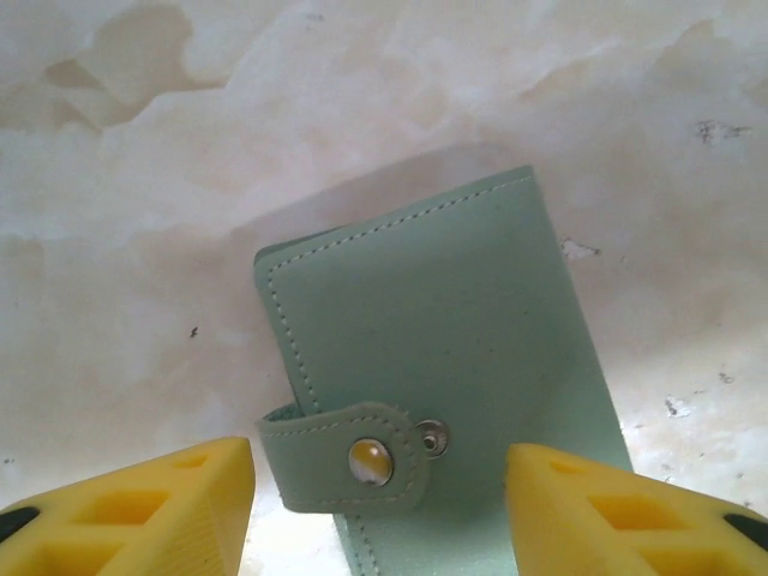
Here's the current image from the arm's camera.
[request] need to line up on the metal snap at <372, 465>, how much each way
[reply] Lining up the fingers on the metal snap at <372, 465> means moving them 0.002m left and 0.006m down.
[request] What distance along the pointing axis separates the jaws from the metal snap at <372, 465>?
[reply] The fingertips would draw level with the metal snap at <372, 465> after a forward move of 0.005m.
